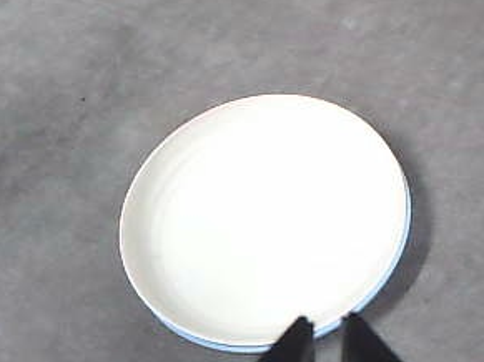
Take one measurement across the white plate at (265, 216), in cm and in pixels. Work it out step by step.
True size ≈ 20.6 cm
Edges: (122, 258), (404, 184)
Size in the image = √((404 − 122)² + (258 − 184)²) = 292 px
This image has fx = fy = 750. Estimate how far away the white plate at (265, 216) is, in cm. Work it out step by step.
Distance = focal length × true size / size in the image = 750 × 20.6 / 292 = 52.9 cm
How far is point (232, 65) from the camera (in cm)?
66.4
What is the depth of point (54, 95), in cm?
68.2
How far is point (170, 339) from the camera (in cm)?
50.7
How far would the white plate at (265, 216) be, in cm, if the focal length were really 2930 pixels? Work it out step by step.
Distance = focal length × true size / size in the image = 2930 × 20.6 / 292 = 206.7 cm
